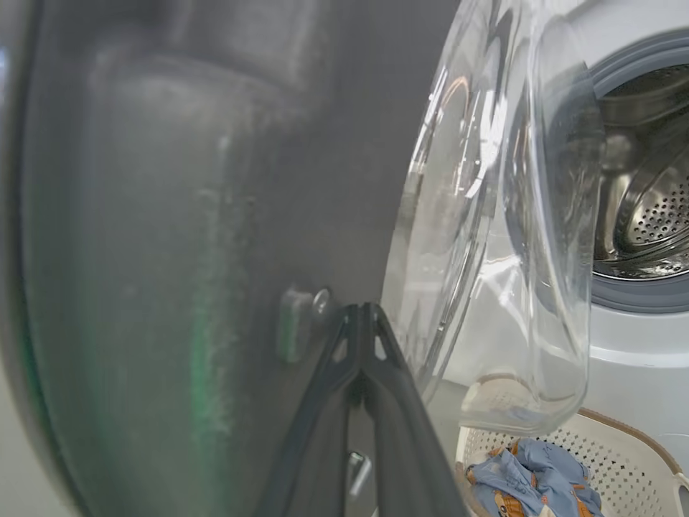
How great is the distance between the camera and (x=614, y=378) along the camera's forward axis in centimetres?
47.2

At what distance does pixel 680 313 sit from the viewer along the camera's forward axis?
41.6 centimetres

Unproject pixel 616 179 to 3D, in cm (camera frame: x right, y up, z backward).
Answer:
(49.2, 14.2, -60.3)

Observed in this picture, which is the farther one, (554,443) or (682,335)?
(554,443)

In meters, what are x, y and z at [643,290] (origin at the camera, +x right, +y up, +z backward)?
(0.388, -0.042, -0.432)

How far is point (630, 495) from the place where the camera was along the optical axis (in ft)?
1.51

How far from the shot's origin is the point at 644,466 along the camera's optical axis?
0.45 metres

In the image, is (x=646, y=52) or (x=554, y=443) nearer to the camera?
(x=646, y=52)

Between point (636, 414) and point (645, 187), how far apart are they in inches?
15.44

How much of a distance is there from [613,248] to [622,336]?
282 mm

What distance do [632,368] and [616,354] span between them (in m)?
0.03

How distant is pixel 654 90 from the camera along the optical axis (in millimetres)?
499

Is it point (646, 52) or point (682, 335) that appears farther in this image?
point (682, 335)

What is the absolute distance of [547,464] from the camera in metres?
0.47

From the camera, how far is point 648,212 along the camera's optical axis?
0.61m

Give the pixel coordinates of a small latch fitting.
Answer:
(299, 332)

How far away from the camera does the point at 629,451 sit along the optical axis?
46.8 centimetres

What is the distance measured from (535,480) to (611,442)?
0.453ft
